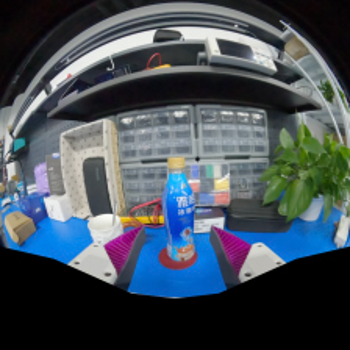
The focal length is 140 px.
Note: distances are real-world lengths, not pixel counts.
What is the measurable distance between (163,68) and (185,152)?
0.283 m

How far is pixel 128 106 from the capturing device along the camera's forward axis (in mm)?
561

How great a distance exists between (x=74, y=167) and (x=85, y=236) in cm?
31.1

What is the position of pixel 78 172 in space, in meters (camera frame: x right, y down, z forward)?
(-0.424, -0.007, 0.486)

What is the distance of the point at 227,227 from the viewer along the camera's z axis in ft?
1.184

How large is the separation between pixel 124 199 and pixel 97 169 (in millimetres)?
158

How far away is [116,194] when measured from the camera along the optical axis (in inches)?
16.97

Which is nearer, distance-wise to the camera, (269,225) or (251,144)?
(269,225)

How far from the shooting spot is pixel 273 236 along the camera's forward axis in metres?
0.274

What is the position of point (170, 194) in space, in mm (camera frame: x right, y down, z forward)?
(-8, 34, 226)

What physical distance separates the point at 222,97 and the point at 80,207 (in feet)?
2.582

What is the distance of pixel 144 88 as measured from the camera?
38.5 centimetres

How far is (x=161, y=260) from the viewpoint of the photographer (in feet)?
0.872

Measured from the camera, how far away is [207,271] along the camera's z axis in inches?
8.82

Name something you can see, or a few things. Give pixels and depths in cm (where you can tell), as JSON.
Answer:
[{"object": "blue counter", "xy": [47, 238]}, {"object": "upright bottle", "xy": [180, 209], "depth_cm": 22.5}, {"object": "plant", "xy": [307, 172]}]

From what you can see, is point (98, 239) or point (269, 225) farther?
point (269, 225)

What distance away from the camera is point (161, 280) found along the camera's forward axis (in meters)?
0.208

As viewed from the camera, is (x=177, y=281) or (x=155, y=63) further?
(x=155, y=63)
